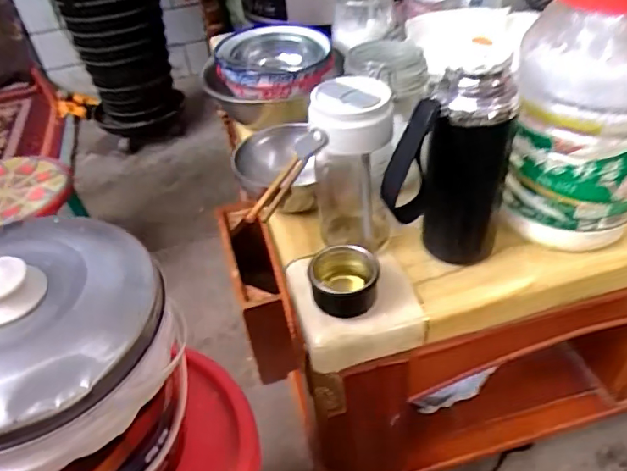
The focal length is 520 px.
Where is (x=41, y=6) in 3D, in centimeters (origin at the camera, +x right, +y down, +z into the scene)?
(-111.2, -93.5, 211.9)

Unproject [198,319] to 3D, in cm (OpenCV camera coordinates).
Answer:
(-27.0, 19.8, 122.0)

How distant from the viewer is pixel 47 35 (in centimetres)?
219.6

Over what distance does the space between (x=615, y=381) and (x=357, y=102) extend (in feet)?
2.33

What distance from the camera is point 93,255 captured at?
0.44m

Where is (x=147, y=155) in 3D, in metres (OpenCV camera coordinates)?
(-0.586, -0.283, 1.836)

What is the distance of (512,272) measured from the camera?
56.6cm

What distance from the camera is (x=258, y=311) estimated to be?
3.056 feet

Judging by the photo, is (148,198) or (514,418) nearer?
(514,418)

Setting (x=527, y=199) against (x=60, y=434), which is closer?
(x=60, y=434)

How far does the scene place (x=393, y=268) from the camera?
0.57 meters

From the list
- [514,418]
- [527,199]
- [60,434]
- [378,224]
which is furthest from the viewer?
[514,418]

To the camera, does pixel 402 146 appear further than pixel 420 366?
No

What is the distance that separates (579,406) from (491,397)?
14.9cm

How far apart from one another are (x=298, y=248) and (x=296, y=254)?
0.02 m

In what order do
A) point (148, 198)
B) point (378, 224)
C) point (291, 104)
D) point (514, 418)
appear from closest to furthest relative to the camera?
1. point (378, 224)
2. point (291, 104)
3. point (514, 418)
4. point (148, 198)

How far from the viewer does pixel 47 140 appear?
7.151ft

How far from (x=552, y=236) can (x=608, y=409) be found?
1.581 feet

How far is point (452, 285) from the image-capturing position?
0.55 m

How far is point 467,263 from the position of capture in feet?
1.89

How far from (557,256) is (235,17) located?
133.6cm

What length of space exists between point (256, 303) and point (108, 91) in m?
1.26

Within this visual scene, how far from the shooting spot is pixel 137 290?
448 millimetres
